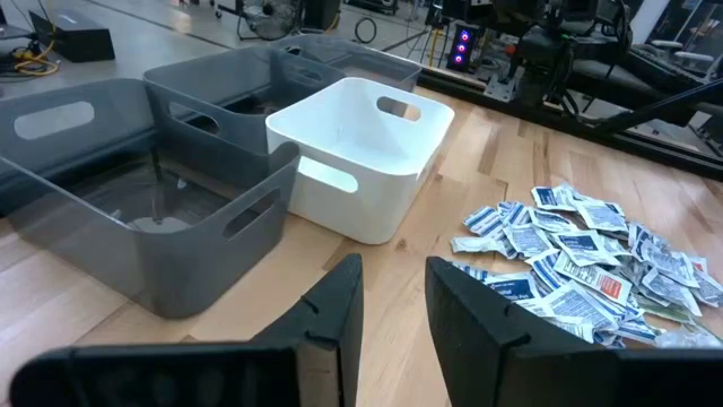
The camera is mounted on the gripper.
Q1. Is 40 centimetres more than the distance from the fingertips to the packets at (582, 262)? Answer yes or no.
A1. yes

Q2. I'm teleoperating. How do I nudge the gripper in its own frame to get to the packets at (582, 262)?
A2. 19.6 centimetres to the right, then 11.5 centimetres down, then 20.9 centimetres forward

